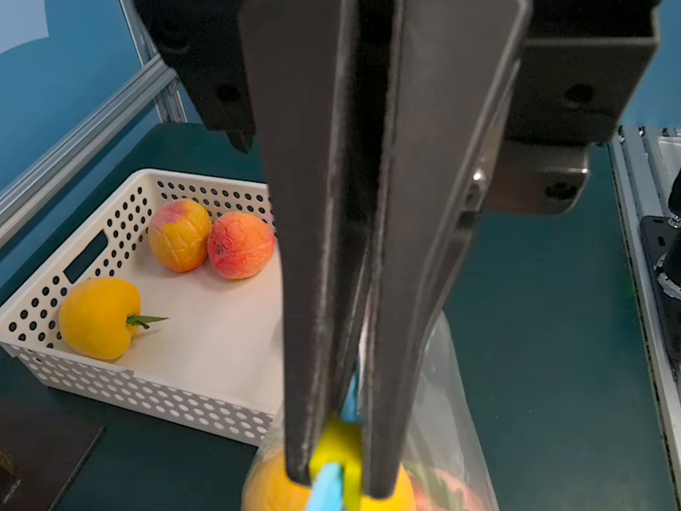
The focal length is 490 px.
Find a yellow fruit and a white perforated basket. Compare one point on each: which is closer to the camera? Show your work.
Yellow fruit: at (178, 231), depth ≈ 52.6 cm
White perforated basket: at (202, 371), depth ≈ 46.4 cm
Compare the depths: 46.4 < 52.6
Closer to the camera: white perforated basket
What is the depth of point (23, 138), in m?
0.583
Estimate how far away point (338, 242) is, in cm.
8.4
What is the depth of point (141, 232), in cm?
57.0
